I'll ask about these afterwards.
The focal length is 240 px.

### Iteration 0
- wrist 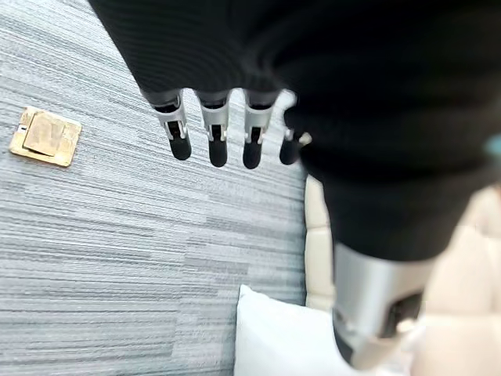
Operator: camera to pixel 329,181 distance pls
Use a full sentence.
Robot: By my estimate, pixel 329,181 is 68 mm from the camera.
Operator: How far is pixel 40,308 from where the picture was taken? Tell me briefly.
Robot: Pixel 40,308 sits 410 mm from the camera.

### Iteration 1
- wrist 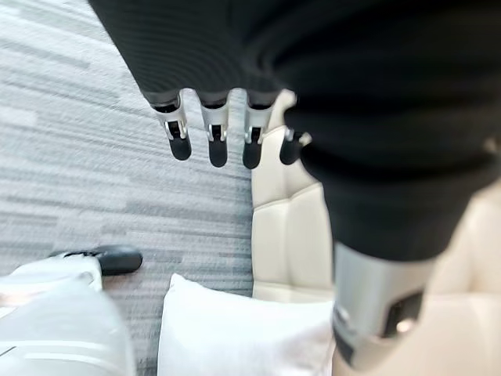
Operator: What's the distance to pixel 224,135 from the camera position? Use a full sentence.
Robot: The estimated depth of pixel 224,135 from the camera is 173 mm.
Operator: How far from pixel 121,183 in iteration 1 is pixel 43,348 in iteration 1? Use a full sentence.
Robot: The segment joining pixel 43,348 in iteration 1 and pixel 121,183 in iteration 1 has a length of 483 mm.
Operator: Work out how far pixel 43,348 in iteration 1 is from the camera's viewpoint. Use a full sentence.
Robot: Pixel 43,348 in iteration 1 lies at roughly 147 mm from the camera.

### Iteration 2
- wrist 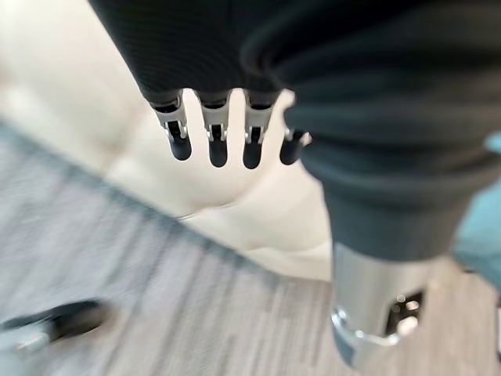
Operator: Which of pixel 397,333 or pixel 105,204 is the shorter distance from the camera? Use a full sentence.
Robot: Of pixel 397,333 and pixel 105,204, the camera is closer to pixel 397,333.
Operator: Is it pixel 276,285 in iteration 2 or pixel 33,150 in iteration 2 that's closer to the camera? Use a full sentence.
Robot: Looking at pixel 276,285 in iteration 2 and pixel 33,150 in iteration 2, what sits nearer the lens is pixel 33,150 in iteration 2.
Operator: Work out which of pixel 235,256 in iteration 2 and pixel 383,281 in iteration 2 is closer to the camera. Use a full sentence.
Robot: Of the two, pixel 235,256 in iteration 2 and pixel 383,281 in iteration 2, the one nearest the camera is pixel 383,281 in iteration 2.
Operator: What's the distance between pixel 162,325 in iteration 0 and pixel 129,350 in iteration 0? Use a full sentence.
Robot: Between pixel 162,325 in iteration 0 and pixel 129,350 in iteration 0, the distance is 70 mm.
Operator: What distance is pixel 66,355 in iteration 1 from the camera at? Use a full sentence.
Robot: By my estimate, pixel 66,355 in iteration 1 is 149 mm from the camera.
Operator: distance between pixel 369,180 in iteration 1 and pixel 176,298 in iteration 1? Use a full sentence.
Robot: The vector from pixel 369,180 in iteration 1 to pixel 176,298 in iteration 1 has a length of 560 mm.
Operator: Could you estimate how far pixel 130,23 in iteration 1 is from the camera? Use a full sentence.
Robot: The estimated depth of pixel 130,23 in iteration 1 from the camera is 64 mm.
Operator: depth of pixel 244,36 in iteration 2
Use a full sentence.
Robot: Relative to the camera, pixel 244,36 in iteration 2 sits at a depth of 61 mm.
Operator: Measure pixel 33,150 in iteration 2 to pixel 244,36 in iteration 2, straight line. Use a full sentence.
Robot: Measured in 3D, the distance from pixel 33,150 in iteration 2 to pixel 244,36 in iteration 2 is 623 mm.
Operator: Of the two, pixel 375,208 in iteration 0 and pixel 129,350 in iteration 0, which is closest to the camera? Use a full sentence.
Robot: Of pixel 129,350 in iteration 0 and pixel 375,208 in iteration 0, the one nearer the lens is pixel 375,208 in iteration 0.
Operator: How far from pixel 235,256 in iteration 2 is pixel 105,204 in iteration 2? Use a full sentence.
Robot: The real-world distance between pixel 105,204 in iteration 2 and pixel 235,256 in iteration 2 is approximately 401 mm.
